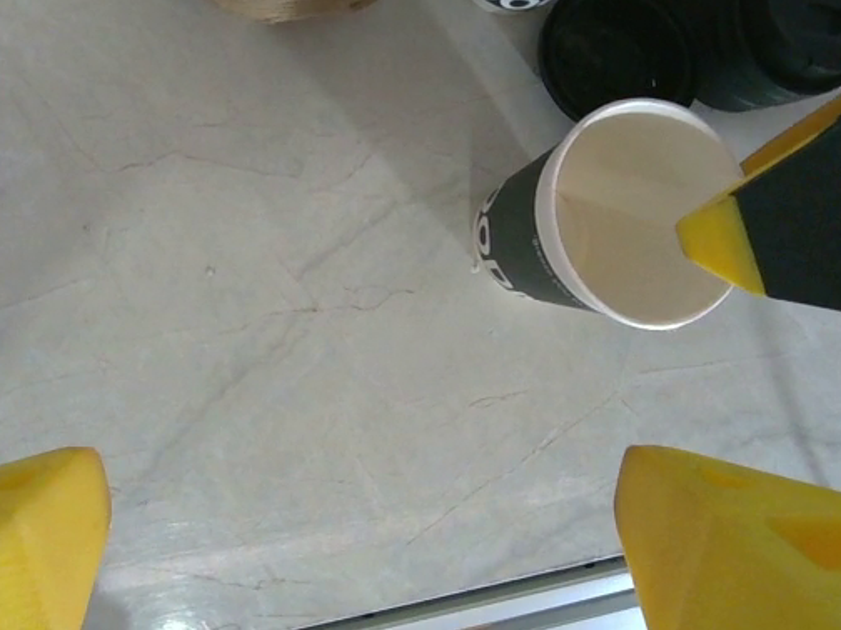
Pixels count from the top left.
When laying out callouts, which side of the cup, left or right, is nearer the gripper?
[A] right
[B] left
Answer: [B] left
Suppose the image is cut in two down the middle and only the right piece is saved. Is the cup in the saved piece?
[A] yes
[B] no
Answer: [A] yes
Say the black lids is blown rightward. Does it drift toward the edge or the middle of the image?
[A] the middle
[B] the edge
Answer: [B] the edge
